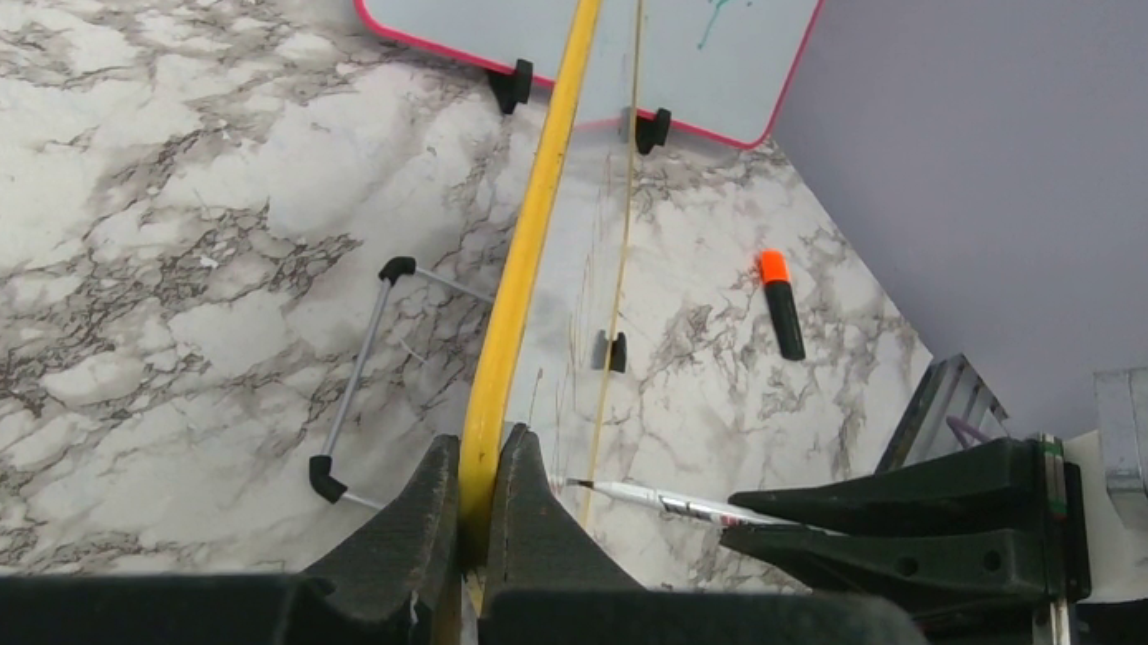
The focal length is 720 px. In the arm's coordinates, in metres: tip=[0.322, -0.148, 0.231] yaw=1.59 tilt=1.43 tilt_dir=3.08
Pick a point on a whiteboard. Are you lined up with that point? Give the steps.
Whiteboard: pixel (478, 7)
Going straight down, the gripper lands at: (244, 623)
Gap right in the image: about 0.072 m
Gap up in the image: about 0.414 m
Image right, in the arm's axes = (cos(yaw), sin(yaw)) = (cos(1.59), sin(1.59)) = (-0.019, 1.000)
Image up, in the arm's axes = (-sin(yaw), cos(yaw)) = (-1.000, -0.019)
Move = gap right * image right + gap up * image up = 0.072 * (-0.019, 1.000) + 0.414 * (-1.000, -0.019) = (-0.415, 0.064) m
Goal = tip + move = (0.322, -0.148) + (-0.415, 0.064) = (-0.093, -0.084) m
Length of the move = sqrt((-0.415)^2 + 0.064^2) = 0.420 m
Lined up (within 0.02 m)? 0.420 >= 0.02, so no
